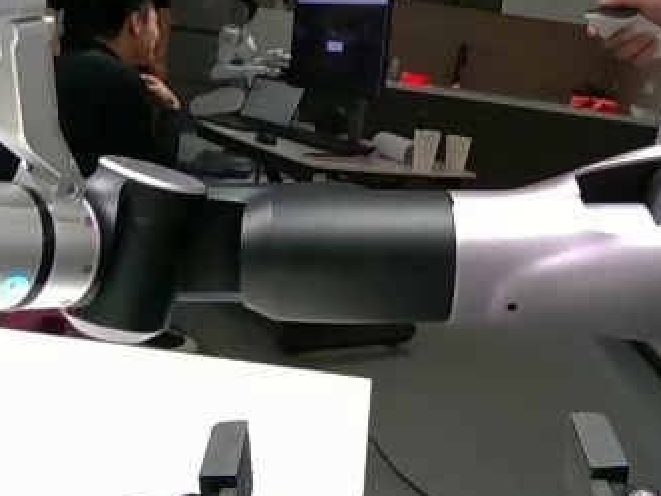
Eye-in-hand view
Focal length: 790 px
Operator: Pixel (424, 153) is how far from the camera?
(1) 4.0 m (2) 2.6 m
Robot: 2
Operator: How far away from the viewer does pixel (57, 414) sit?
(1) 1.4 m (2) 0.7 m (3) 2.7 m (4) 5.4 m
Robot: 2
Operator: So how far away from us is pixel (555, 3) in this picture?
(1) 5.9 m (2) 11.4 m
Robot: 1
Operator: How far off is pixel (334, 129) from whoever took this picture?
(1) 6.0 m (2) 2.8 m (3) 1.3 m
Robot: 2
